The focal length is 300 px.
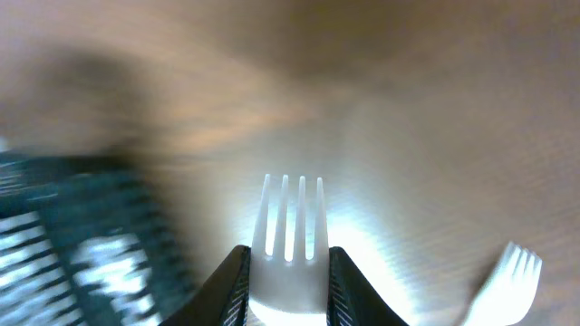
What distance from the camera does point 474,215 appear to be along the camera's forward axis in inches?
7.79

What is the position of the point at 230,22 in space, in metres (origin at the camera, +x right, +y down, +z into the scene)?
(-0.039, -0.096, 0.202)

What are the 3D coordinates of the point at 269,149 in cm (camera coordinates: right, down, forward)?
(-1.3, -0.9, 21.2)

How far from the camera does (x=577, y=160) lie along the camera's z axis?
0.601 feet

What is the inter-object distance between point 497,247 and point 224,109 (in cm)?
21.3

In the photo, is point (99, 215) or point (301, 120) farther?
point (99, 215)

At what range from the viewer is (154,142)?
0.739 feet

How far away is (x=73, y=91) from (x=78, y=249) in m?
0.123

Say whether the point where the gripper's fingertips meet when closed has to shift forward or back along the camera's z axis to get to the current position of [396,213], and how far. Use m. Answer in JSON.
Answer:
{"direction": "forward", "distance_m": 0.111}

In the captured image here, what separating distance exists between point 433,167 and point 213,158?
0.510 ft

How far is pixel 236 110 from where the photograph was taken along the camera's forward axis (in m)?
0.211

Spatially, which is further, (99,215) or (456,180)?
(99,215)

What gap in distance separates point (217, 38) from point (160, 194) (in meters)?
0.126

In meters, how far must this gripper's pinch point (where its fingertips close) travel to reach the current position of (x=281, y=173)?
0.122

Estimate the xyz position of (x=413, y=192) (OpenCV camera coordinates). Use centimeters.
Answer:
(8.7, 2.1, 20.2)

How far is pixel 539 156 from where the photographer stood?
18.6 cm

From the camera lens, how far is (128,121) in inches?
8.89

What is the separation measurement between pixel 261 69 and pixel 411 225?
5.95 inches

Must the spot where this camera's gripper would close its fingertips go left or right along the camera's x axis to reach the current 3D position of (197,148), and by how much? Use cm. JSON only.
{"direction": "left", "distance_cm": 6.7}

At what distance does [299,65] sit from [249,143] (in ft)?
0.212

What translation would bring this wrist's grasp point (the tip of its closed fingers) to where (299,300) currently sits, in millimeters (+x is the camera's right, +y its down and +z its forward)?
(4, 10, 0)

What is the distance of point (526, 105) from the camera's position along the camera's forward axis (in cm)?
18.3

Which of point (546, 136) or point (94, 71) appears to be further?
point (94, 71)

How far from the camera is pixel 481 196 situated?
0.195m

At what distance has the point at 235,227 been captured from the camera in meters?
0.226
